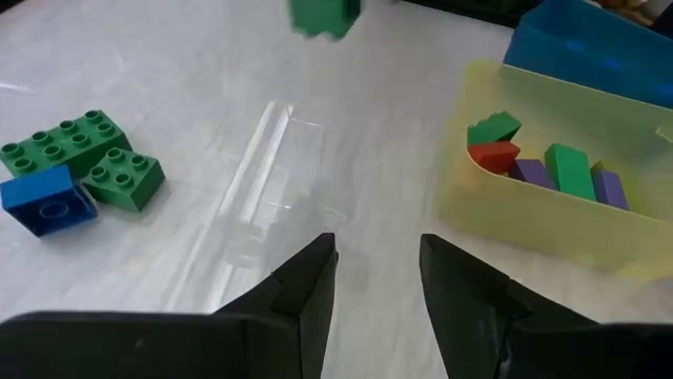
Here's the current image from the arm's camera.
please estimate depth for the small blue plastic brick seen at (45,200)
Report lengths in cm. A rough figure will do.

19 cm

please estimate depth for the long red block seen at (494,156)
Report lengths in cm. A rough figure will do.

25 cm

please estimate depth for the square green studded brick seen at (122,182)
Report lengths in cm. A rough figure will do.

21 cm

please estimate depth for the small green plastic cube seen at (566,161)
Report lengths in cm. A rough figure will do.

28 cm

